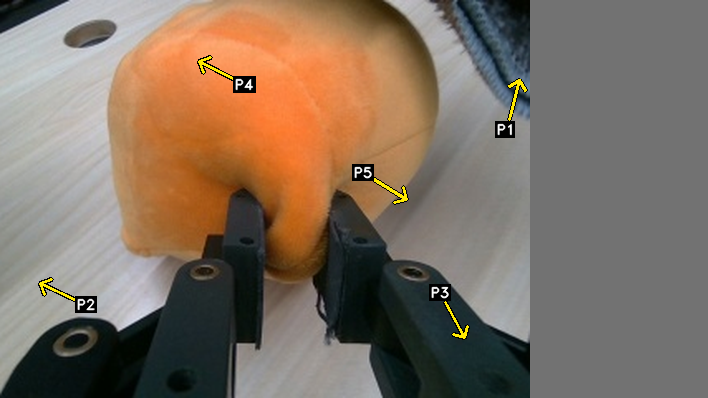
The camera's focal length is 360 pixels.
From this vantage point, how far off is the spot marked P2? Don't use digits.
eighteen centimetres
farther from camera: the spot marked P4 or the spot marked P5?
the spot marked P5
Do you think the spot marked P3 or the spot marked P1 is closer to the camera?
the spot marked P3
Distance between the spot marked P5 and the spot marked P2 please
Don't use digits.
twenty centimetres
